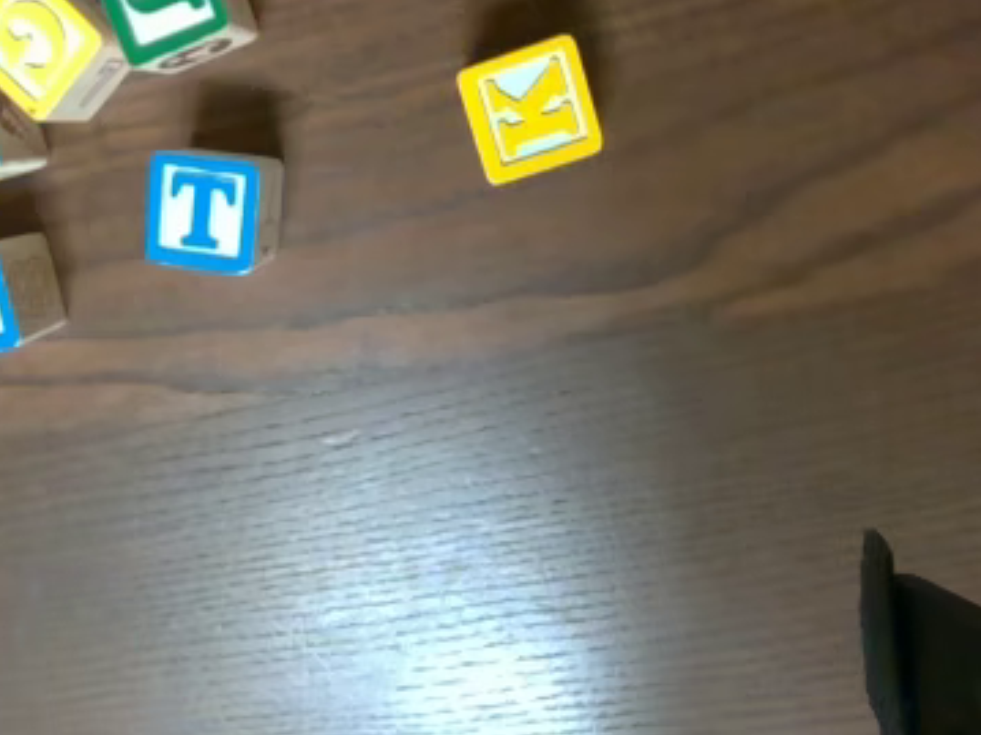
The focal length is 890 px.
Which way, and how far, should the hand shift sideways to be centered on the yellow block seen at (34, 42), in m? left by 0.10 m
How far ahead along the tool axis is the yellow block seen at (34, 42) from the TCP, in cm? ~18 cm
